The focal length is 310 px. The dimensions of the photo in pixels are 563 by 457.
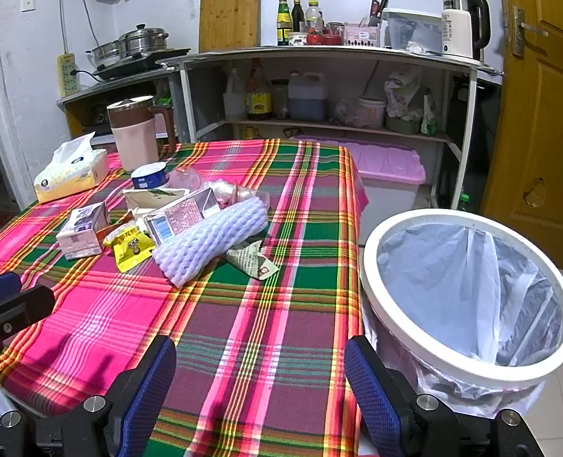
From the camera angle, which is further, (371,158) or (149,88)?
(149,88)

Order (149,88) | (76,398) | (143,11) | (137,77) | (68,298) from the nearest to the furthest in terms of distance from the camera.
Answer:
(76,398), (68,298), (137,77), (149,88), (143,11)

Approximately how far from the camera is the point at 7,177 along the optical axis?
106.4 centimetres

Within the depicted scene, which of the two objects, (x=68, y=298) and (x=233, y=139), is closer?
(x=68, y=298)

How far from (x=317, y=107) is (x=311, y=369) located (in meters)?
1.221

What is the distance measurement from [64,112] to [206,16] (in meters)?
0.844

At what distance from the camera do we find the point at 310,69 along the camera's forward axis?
1248mm

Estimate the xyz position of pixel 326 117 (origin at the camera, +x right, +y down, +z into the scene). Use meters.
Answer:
(0.201, -0.487, 1.284)

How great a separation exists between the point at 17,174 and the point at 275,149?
133.1 centimetres

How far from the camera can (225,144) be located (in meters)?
0.599

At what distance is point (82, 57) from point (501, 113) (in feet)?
6.227

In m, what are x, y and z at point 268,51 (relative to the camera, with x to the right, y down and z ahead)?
(-0.030, -0.589, 0.903)

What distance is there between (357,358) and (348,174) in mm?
400

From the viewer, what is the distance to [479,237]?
0.338 meters

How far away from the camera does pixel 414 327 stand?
0.204m

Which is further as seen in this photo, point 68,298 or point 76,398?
point 68,298

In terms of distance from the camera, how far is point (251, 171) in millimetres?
482

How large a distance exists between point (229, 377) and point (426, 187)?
1.489 m

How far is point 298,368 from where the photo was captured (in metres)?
0.189

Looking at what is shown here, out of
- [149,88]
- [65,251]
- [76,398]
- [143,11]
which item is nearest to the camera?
[76,398]

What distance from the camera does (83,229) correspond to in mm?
291

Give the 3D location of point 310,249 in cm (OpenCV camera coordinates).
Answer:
(2.8, 2.1, 30.3)

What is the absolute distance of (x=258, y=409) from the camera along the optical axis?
163mm
